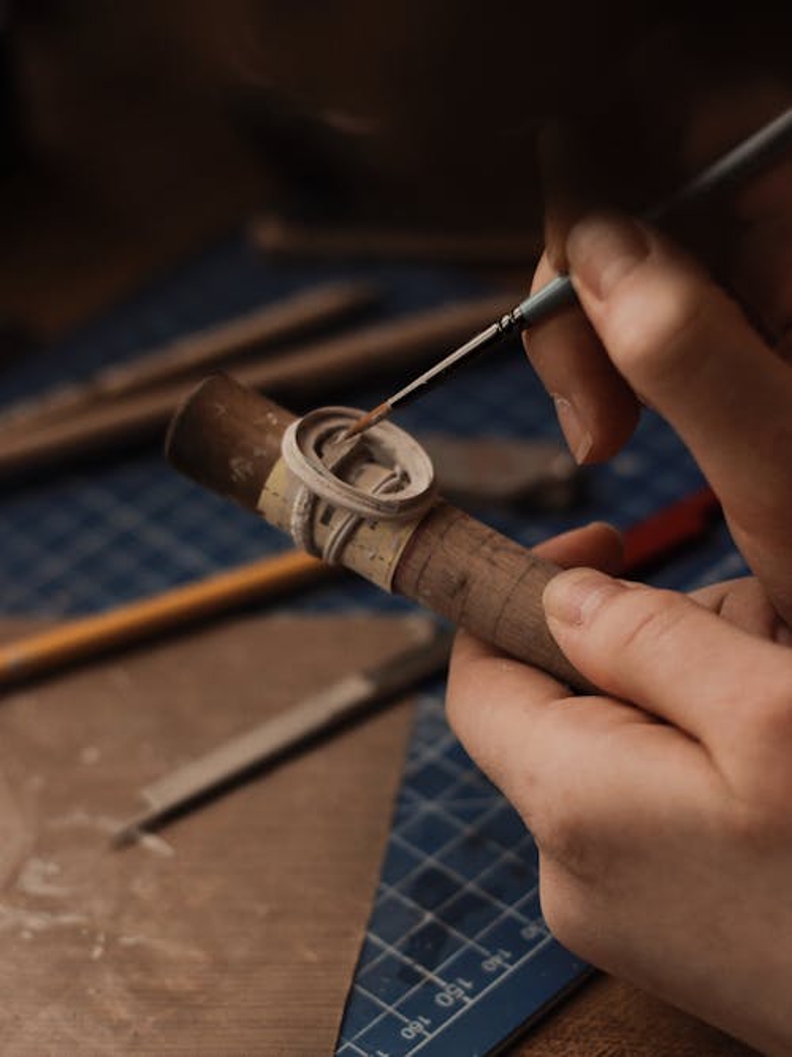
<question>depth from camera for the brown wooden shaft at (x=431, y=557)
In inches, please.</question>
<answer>15.2 inches</answer>
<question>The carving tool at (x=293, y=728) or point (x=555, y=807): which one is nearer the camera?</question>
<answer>point (x=555, y=807)</answer>
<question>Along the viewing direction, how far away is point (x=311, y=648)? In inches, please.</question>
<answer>19.2 inches</answer>
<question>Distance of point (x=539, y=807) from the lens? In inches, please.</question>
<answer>14.2 inches</answer>
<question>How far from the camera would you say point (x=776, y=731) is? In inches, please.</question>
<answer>13.2 inches</answer>
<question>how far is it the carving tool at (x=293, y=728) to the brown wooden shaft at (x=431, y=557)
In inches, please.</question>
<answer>3.2 inches</answer>
